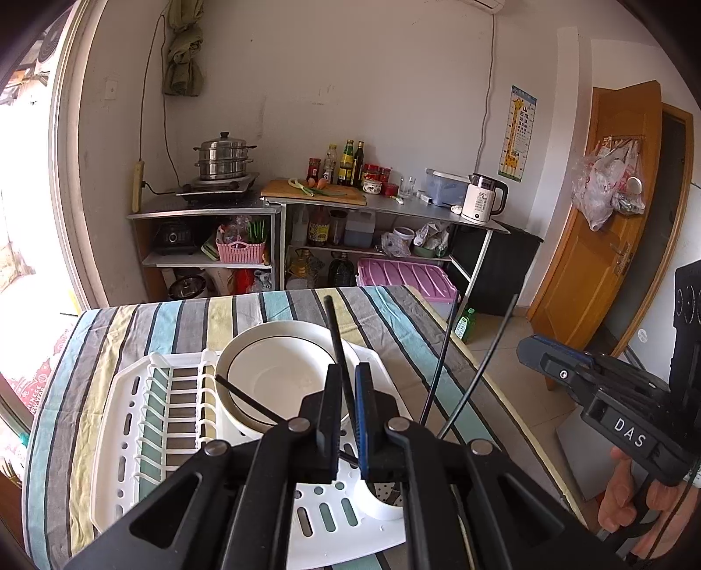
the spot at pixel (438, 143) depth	51.3 inches
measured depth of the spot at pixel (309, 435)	3.0 inches
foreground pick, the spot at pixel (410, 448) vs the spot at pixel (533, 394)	the spot at pixel (410, 448)
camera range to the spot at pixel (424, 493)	2.0 inches
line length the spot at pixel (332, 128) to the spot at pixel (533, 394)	72.5 inches
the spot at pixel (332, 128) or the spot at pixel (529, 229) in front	the spot at pixel (332, 128)
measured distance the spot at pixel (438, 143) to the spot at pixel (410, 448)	64.7 inches
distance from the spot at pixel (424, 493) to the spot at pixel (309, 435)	1.6 inches
